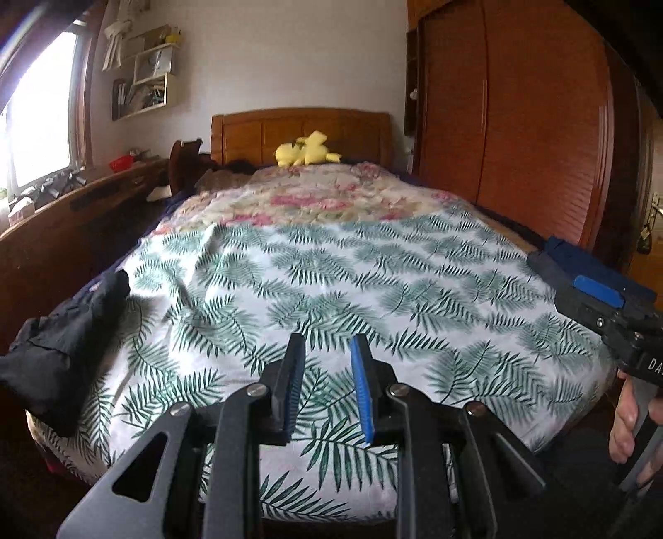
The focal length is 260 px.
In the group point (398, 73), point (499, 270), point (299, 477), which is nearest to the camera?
point (299, 477)

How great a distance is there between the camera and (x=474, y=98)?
967 millimetres

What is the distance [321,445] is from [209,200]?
1.258 m

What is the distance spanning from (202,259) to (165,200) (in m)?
1.115

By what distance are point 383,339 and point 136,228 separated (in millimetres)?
1485

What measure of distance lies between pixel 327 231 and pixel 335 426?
0.627 m

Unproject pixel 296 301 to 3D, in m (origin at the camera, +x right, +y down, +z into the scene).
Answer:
(-0.061, 0.049, 0.478)

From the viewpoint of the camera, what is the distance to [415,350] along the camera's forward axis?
14.44 inches

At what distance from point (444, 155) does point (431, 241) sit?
1041mm

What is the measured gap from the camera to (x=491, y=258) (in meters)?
0.616

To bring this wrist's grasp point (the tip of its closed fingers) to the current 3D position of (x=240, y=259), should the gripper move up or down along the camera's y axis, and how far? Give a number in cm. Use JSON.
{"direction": "up", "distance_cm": 7.5}

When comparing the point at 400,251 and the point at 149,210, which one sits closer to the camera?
the point at 400,251

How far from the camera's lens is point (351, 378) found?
0.319 m

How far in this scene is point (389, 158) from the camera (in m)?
1.985

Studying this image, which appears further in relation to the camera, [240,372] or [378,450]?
[240,372]

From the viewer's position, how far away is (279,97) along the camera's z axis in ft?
5.525

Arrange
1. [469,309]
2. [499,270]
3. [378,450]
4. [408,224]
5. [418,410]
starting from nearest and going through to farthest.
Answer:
1. [418,410]
2. [378,450]
3. [469,309]
4. [499,270]
5. [408,224]

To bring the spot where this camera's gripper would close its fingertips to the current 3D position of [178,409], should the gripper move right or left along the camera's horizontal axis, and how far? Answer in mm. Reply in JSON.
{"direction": "left", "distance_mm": 49}

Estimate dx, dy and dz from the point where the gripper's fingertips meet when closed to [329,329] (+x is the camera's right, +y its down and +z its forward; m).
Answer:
(0.001, 0.054, 0.282)

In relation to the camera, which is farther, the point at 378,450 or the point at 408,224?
the point at 408,224

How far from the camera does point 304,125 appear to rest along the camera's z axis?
177.5cm

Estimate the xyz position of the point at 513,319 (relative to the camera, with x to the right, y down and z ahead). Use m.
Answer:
(0.379, 0.091, 0.420)

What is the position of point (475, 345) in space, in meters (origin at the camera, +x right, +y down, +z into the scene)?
(0.246, 0.119, 0.368)

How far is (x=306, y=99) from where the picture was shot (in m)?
1.730

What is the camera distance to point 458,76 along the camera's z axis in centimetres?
102.6

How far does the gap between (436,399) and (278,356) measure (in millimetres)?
227

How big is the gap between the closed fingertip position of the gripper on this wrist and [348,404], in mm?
196
